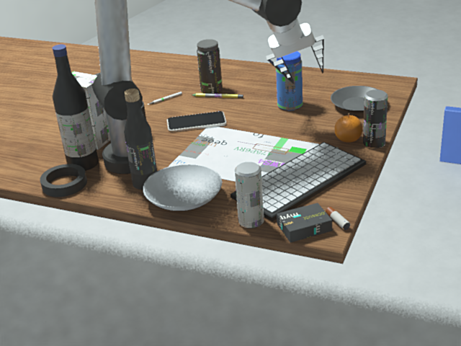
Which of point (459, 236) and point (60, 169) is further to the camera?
point (459, 236)

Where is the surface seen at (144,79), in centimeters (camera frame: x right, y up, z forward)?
(-25.4, 27.5, 216.9)

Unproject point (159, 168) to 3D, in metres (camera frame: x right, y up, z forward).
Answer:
(-0.168, 0.011, 1.740)

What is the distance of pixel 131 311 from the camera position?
2654mm

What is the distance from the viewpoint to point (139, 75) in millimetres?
2198

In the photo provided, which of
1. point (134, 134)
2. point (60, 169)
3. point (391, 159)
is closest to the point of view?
point (134, 134)

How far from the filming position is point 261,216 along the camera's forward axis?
1505mm

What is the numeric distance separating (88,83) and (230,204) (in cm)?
46.9

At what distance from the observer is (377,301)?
2610 millimetres

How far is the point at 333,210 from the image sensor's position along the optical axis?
1518 mm

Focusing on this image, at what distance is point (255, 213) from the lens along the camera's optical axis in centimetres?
149.1

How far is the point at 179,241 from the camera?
2.98 metres

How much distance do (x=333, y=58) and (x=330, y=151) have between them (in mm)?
2795

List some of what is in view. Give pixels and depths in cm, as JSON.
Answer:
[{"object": "plate", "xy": [351, 98], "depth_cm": 196.7}, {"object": "jar", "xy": [287, 88], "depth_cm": 189.9}]

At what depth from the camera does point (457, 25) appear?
185.11 inches

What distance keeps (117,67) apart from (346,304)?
1384 millimetres

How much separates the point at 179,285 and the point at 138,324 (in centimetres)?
23.8

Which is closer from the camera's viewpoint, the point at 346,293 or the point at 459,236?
the point at 346,293
